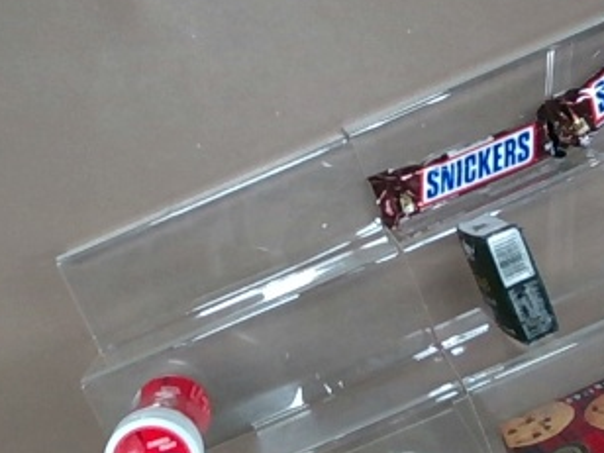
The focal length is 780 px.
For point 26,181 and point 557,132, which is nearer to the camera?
point 557,132

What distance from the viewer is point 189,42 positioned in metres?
0.57

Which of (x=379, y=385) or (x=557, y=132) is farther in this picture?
(x=379, y=385)

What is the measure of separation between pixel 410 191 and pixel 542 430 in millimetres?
170

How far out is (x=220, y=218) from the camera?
1.885 feet

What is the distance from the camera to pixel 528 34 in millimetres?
571

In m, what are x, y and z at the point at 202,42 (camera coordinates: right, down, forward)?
(-0.071, -0.132, 0.566)

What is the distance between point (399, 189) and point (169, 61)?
0.19 metres

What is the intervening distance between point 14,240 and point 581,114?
1.335ft

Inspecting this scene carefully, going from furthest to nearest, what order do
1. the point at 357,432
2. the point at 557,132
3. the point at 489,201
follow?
the point at 489,201, the point at 557,132, the point at 357,432

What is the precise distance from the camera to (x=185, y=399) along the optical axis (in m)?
0.46

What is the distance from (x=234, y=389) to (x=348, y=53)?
265 mm

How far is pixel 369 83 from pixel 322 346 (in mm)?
200

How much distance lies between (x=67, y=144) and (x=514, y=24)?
13.26 inches

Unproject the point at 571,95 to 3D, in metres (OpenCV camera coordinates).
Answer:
(0.177, -0.086, 0.508)

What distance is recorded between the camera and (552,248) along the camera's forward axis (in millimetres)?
590

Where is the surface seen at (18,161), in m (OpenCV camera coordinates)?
(-0.204, -0.046, 0.570)

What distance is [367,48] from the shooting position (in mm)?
569

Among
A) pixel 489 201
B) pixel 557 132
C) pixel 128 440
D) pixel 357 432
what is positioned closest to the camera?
pixel 128 440

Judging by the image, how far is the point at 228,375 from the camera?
592 millimetres

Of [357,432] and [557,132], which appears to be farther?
[557,132]

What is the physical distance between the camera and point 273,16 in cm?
56.5

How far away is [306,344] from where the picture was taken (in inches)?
23.20
